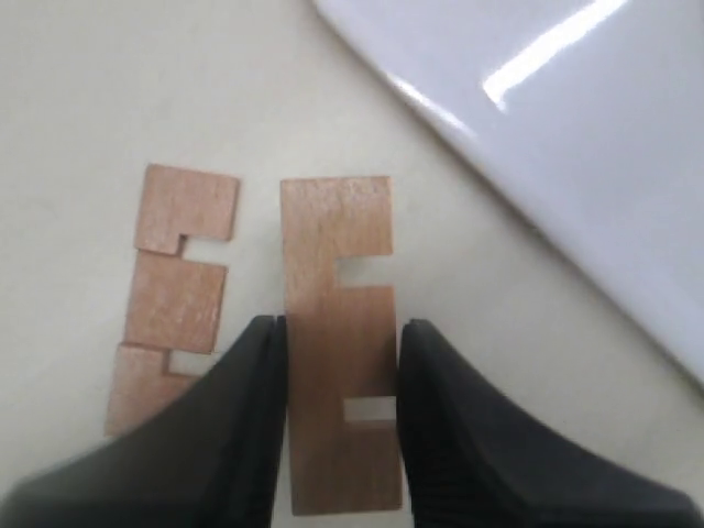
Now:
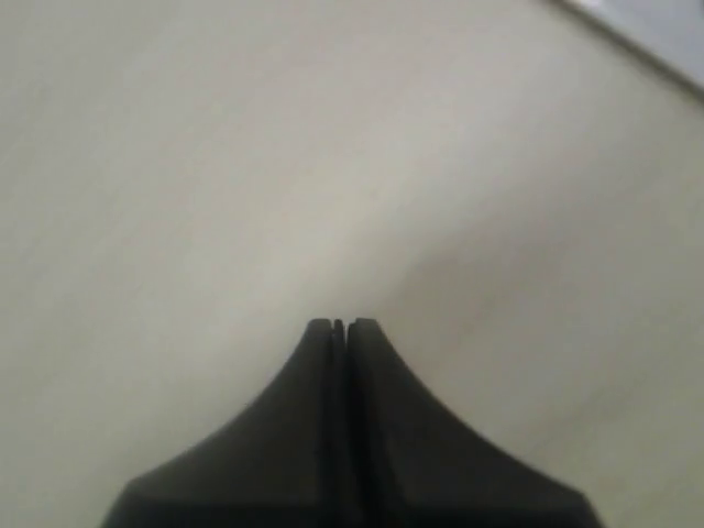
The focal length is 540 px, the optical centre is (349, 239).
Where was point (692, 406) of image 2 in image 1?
out of view
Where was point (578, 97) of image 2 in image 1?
[512, 348]
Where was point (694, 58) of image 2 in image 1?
[672, 315]
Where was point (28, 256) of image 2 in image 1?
out of view
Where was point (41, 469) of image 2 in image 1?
out of view
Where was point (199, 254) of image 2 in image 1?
out of view
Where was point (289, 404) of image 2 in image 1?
on the gripper
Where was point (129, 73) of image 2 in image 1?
out of view
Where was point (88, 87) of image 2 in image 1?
out of view
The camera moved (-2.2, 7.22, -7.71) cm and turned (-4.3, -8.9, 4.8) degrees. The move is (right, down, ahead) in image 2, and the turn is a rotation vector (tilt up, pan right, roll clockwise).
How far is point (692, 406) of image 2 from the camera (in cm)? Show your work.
Match in image 1: out of view, so can't triangulate
Depth ≈ 22.1 cm
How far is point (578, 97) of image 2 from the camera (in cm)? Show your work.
Match in image 1: (512, 348)
Lens distortion: small
Without the rotation = (512, 348) rotated by (4.3, 8.9, -4.8) degrees = (614, 294)
Shift in y = 294 − 97 = 197 px
Pixels from centre = 294 − 239 = 55 px
Depth = (focal length × move down − pixels from centre × move ahead) / shift = (540 × 7.22 − 55 × (-7.71)) / 197 = (3898.8 − (-424.05)) / 197 = 4322.85 / 197 = 21.9 cm
